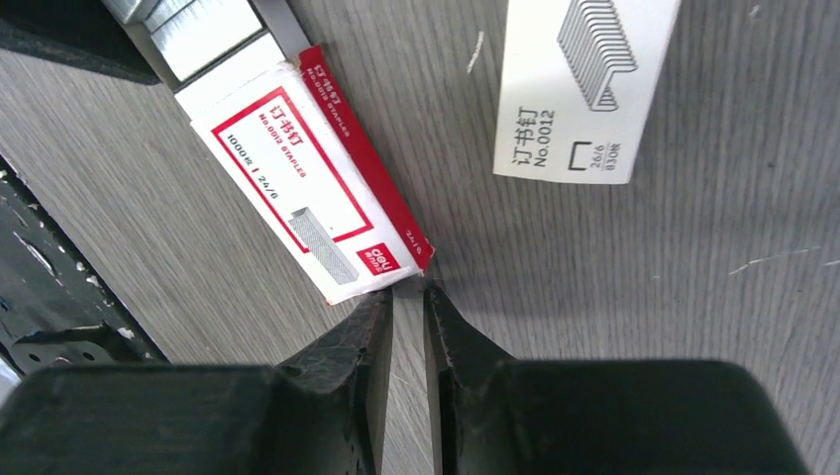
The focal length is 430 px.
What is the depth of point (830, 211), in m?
0.105
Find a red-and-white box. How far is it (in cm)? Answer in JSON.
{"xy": [281, 133], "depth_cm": 10.6}
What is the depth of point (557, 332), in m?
0.148
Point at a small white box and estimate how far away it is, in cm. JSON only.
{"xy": [584, 45], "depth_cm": 8.1}
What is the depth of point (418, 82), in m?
0.109
